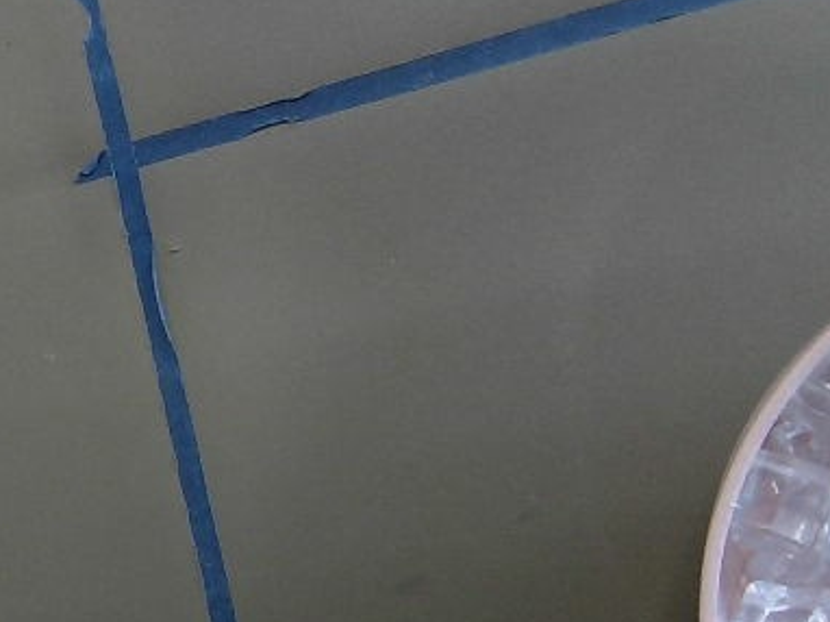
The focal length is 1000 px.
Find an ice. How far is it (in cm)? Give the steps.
Position in the image: (785, 494)
Endpoints: (770, 578), (790, 460)
Size in pixels = √((790 − 770)² + (578 − 460)²) = 120 px
Real size ≈ 3.3 cm
Distance = focal length × real size ÷ size in pixels = 1000 × 3.3 ÷ 120 = 27.5 cm
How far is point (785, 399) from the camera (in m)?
0.23
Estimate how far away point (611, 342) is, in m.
0.33
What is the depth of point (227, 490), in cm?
36.5
